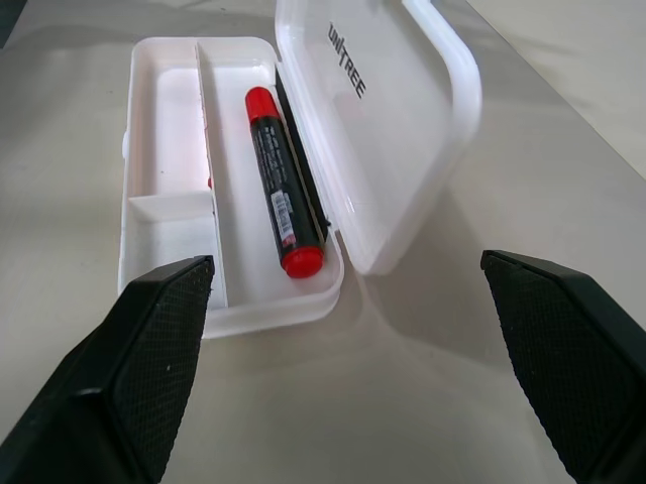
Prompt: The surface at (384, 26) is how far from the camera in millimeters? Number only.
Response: 127

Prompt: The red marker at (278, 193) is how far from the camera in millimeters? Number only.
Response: 188

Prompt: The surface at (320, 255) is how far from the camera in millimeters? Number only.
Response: 172

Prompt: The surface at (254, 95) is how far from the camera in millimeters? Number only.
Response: 234

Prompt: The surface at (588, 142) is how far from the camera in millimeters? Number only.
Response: 271

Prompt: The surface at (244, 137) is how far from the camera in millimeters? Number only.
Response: 229

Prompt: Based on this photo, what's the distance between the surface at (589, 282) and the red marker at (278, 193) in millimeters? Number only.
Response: 138

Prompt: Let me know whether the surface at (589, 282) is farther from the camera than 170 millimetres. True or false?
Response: False.

